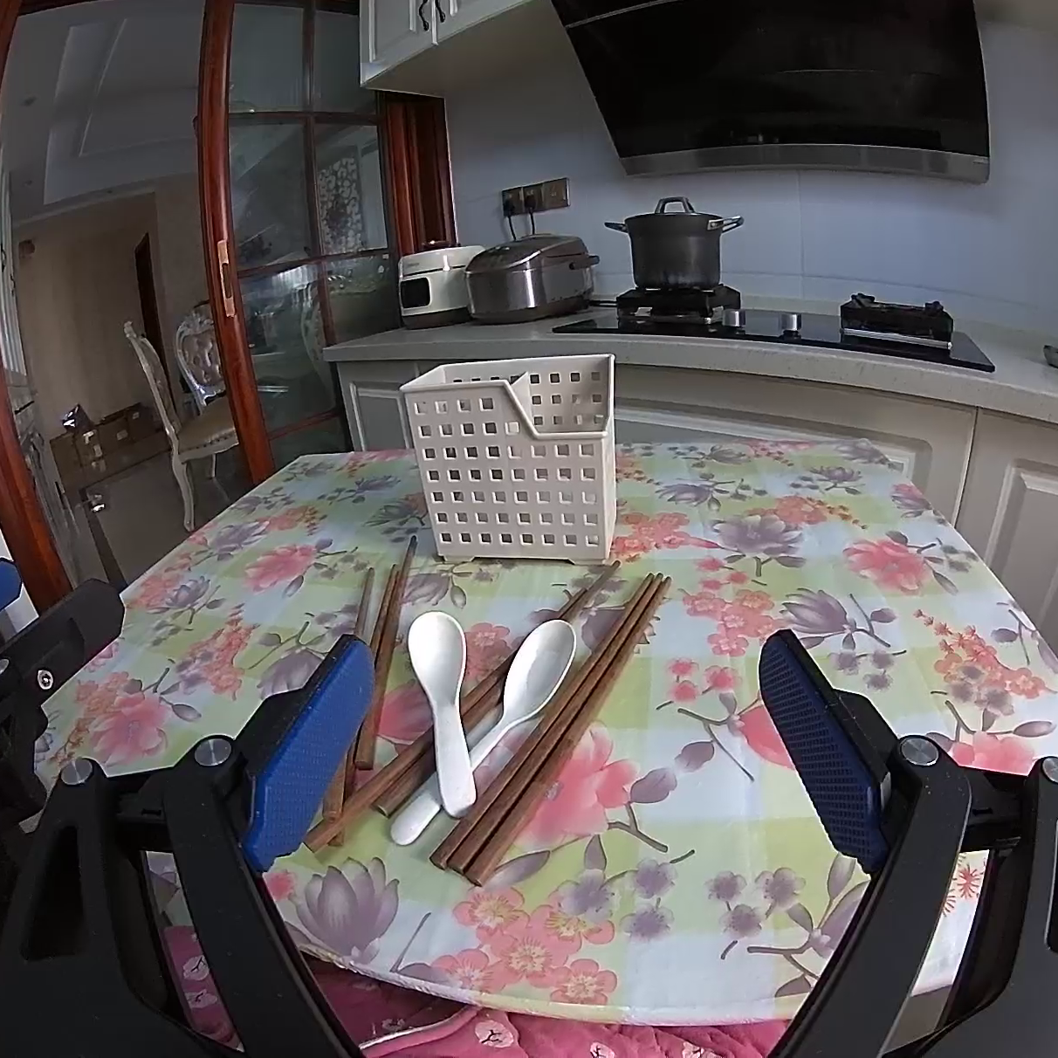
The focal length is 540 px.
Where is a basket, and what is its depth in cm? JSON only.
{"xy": [517, 456], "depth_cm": 38.8}
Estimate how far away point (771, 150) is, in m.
0.98
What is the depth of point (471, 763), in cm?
24.9
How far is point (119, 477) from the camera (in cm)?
342.6
